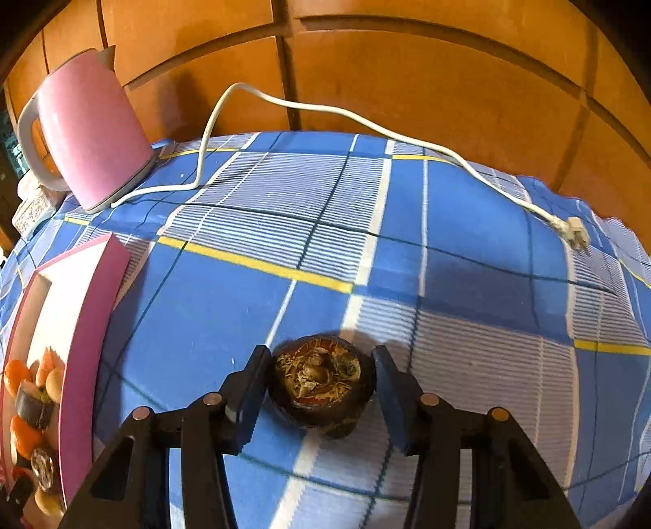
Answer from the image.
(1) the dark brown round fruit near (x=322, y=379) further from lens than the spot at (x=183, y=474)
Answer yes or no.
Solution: yes
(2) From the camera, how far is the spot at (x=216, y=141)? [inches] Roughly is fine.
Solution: Around 11in.
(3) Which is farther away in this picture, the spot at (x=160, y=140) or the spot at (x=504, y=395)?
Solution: The spot at (x=160, y=140) is further.
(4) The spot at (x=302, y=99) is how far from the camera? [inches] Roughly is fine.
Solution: 10in from the camera.
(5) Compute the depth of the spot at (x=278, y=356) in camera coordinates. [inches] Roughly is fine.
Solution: Close to 4in.
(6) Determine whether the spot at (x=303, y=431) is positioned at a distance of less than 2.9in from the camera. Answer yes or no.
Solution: no
